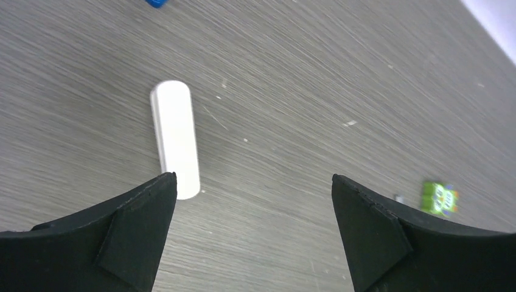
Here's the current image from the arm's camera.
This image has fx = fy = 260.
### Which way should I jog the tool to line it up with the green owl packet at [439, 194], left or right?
right

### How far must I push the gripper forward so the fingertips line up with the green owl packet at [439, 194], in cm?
13.2 centimetres

